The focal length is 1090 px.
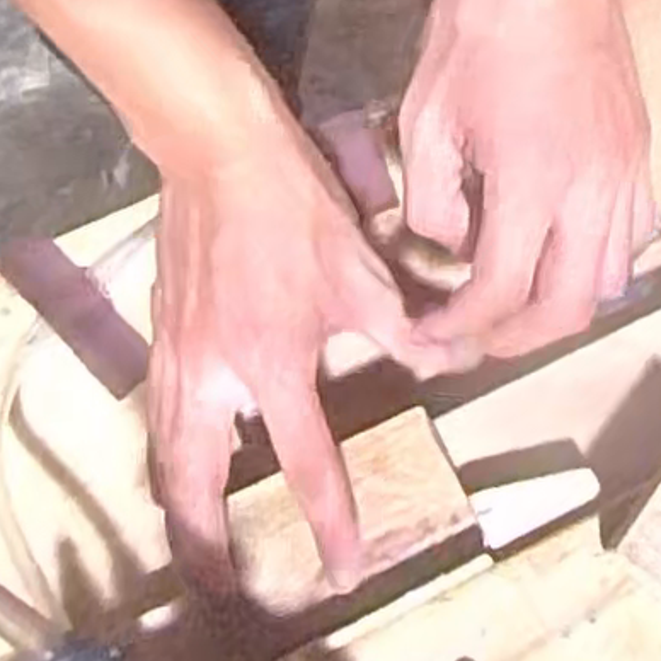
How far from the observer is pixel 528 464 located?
1.467 feet

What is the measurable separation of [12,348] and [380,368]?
6.55 inches

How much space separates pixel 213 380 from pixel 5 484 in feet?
0.46

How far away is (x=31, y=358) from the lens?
0.50m

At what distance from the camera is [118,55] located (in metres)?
0.39

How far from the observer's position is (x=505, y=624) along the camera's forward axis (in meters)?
0.40

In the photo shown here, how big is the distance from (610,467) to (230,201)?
0.611 feet

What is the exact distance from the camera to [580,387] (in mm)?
465

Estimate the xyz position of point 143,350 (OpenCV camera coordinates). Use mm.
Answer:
(-86, 9, 515)

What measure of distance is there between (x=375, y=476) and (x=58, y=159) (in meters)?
1.01

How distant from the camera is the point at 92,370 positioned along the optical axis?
0.51 meters

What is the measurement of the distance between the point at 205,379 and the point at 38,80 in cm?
106.3

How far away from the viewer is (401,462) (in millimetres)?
432

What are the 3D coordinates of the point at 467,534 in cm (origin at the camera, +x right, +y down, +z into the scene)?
(5.3, 7.8, 42.6)

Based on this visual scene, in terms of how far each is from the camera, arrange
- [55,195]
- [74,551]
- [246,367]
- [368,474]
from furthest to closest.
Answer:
[55,195] → [74,551] → [368,474] → [246,367]

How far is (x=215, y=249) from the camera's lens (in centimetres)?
39.5

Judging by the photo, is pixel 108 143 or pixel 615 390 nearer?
pixel 615 390

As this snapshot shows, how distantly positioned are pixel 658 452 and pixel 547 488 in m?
0.05

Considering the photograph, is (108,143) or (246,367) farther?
(108,143)

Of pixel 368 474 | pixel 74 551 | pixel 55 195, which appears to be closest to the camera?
pixel 368 474

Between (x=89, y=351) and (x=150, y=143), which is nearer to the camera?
(x=150, y=143)

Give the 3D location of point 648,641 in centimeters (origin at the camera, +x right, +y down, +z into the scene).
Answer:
(11.4, 11.1, 39.6)

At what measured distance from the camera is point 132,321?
505mm
